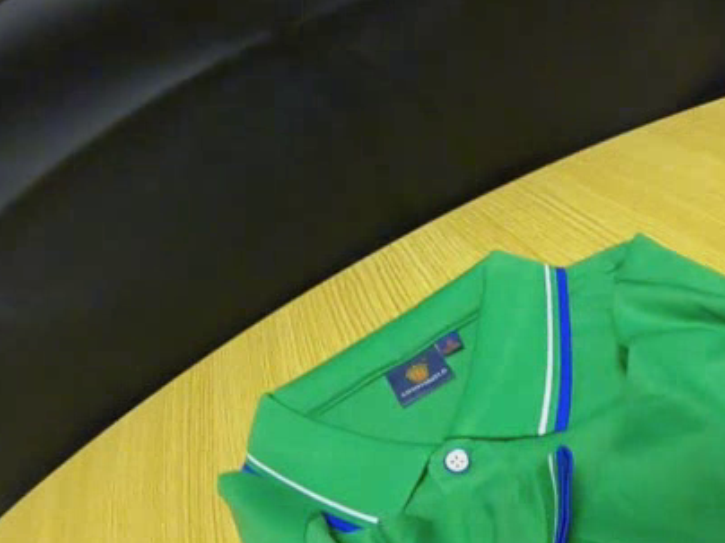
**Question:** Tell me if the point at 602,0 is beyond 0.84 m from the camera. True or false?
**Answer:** false

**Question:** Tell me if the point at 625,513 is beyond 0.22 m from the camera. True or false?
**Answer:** false

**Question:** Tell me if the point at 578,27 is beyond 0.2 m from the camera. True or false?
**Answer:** true

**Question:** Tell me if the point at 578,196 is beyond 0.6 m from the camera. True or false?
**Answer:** false

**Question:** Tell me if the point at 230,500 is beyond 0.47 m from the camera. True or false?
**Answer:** false

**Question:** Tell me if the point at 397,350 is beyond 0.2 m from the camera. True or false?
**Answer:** true

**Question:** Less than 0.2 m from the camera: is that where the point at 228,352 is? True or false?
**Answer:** false

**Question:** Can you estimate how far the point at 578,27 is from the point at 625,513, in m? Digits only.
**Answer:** 0.347

